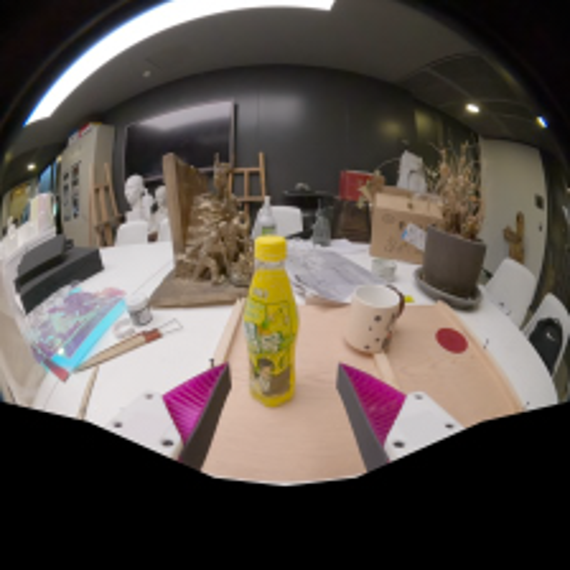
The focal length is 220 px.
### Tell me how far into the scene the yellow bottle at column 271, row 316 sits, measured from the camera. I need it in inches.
8.6

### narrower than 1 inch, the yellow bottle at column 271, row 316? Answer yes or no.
No

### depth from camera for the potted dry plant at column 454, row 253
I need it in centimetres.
47.6

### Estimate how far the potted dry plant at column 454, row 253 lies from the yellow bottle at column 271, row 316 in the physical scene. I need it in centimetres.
55.6

